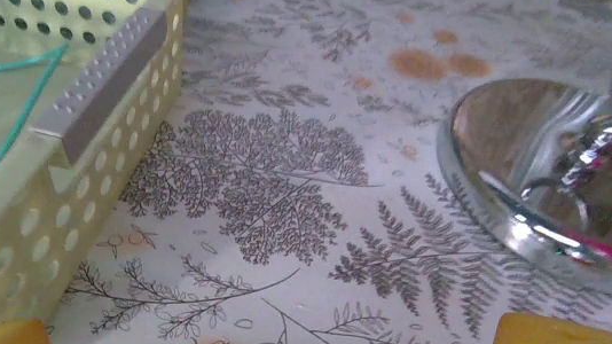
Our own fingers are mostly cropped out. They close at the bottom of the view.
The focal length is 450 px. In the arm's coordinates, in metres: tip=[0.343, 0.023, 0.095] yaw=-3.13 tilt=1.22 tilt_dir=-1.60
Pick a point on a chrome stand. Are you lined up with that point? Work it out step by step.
Chrome stand: at (533, 170)
Going straight down, the gripper lands: below the picture
Offset right in the picture ≈ 0.147 m
Offset up in the picture ≈ 0.122 m
Picture right, in the arm's axes = (cos(yaw), sin(yaw)) = (cos(-3.13), sin(-3.13)) = (-1.000, -0.012)
Picture up, in the arm's axes = (-sin(yaw), cos(yaw)) = (0.012, -1.000)
Move = offset right × picture right + offset up × picture up = 0.147 × (-1.000, -0.012) + 0.122 × (0.012, -1.000) = (-0.146, -0.124) m
Target = tip + move = (0.343, 0.023) + (-0.146, -0.124) = (0.197, -0.101) m
Length of the move = √((-0.146)² + (-0.124)²) = 0.192 m
Lined up (within 0.02 m)? 0.192 ≥ 0.02, so no
